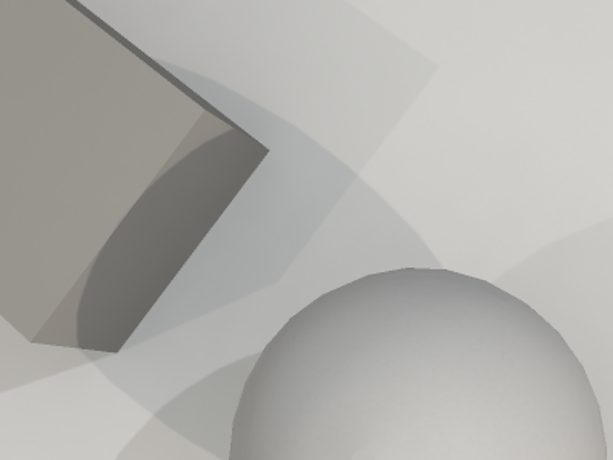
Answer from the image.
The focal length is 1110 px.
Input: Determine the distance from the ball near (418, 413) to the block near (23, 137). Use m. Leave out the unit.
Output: 0.096
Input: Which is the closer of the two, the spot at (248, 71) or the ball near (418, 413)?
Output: ball near (418, 413)
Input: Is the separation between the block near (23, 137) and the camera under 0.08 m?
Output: nope
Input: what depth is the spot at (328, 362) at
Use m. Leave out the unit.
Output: 0.151
